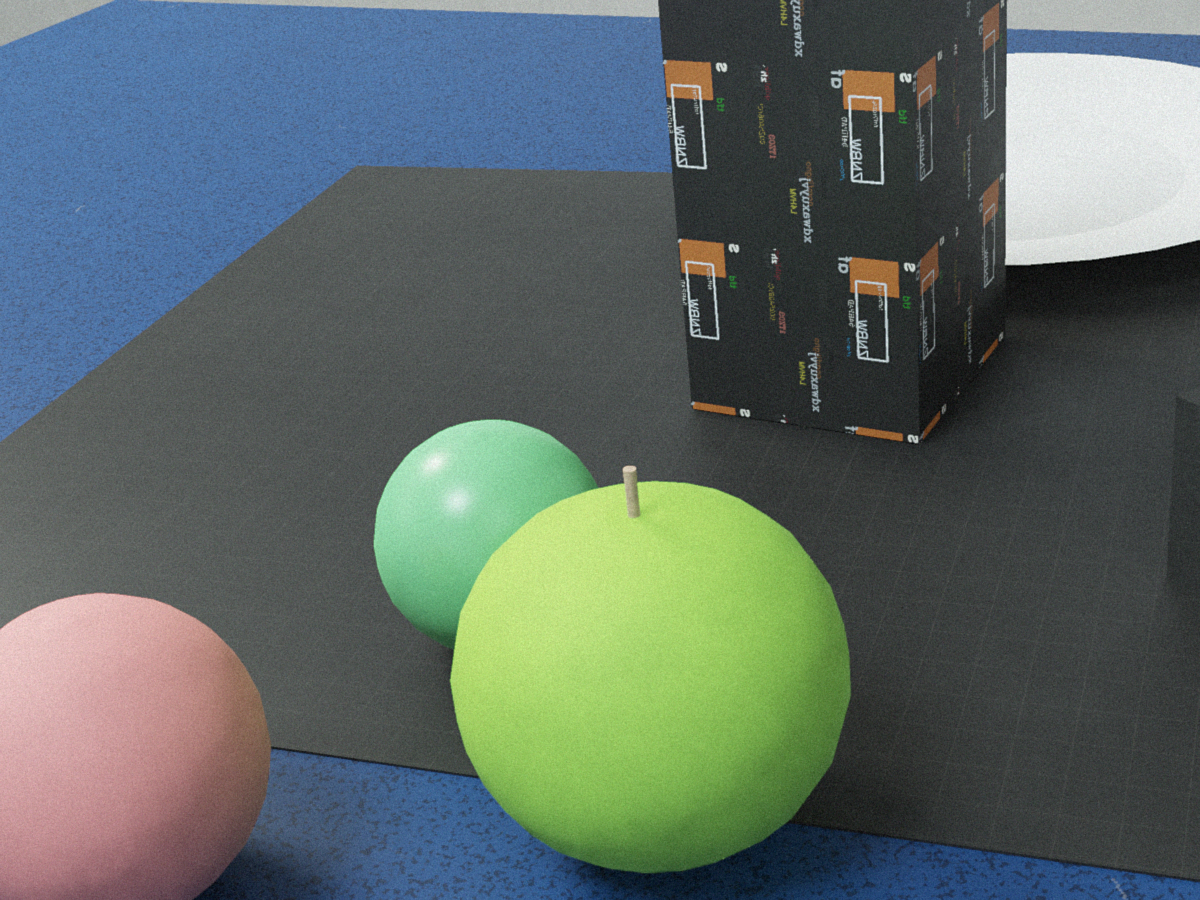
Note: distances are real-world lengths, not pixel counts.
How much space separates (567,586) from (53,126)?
64.6 centimetres

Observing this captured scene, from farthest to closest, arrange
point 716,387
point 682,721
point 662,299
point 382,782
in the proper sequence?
point 662,299 → point 716,387 → point 382,782 → point 682,721

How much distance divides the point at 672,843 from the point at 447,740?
91mm

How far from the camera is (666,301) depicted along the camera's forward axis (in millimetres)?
630

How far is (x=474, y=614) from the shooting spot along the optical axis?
0.35 meters

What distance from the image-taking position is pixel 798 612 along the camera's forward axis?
344 mm

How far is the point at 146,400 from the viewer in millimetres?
600

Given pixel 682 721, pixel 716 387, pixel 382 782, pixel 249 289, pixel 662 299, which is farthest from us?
pixel 249 289

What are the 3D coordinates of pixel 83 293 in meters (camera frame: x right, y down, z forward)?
(-0.197, -0.060, 0.694)

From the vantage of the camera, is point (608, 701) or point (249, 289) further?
point (249, 289)

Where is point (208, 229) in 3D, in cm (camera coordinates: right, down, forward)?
(-16.0, -9.0, 74.4)

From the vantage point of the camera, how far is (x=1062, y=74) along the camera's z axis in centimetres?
77.0

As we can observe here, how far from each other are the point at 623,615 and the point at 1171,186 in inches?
16.25

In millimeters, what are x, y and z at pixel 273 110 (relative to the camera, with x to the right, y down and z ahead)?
(-159, -165, 887)

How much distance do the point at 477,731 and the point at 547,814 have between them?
0.82 inches

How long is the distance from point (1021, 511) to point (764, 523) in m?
0.15

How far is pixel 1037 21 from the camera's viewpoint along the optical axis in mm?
3114

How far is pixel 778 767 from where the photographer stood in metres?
0.34

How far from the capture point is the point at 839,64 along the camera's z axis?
18.84 inches

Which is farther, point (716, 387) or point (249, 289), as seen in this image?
point (249, 289)

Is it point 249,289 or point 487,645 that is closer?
point 487,645

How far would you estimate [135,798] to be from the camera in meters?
0.34

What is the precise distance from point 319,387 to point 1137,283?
10.73 inches
